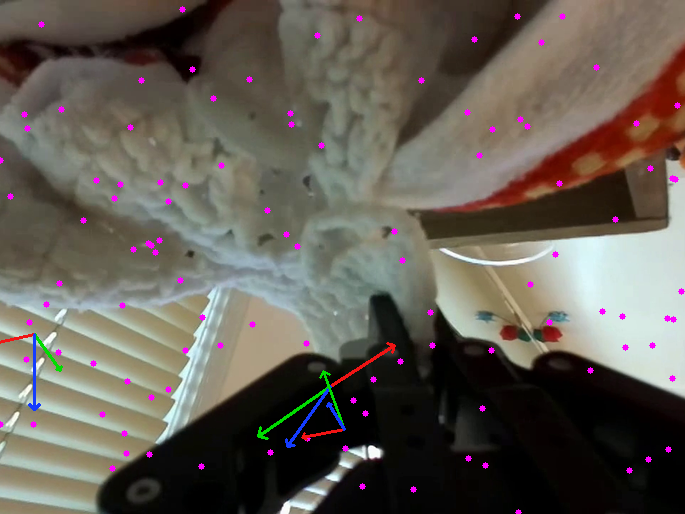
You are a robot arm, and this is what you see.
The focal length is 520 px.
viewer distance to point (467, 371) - 0.122 m
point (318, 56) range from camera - 0.111 m
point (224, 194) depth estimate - 0.130 m
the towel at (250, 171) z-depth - 0.129 m
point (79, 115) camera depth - 0.120 m
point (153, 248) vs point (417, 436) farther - point (153, 248)
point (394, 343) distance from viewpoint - 0.133 m
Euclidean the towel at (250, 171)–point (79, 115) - 0.042 m
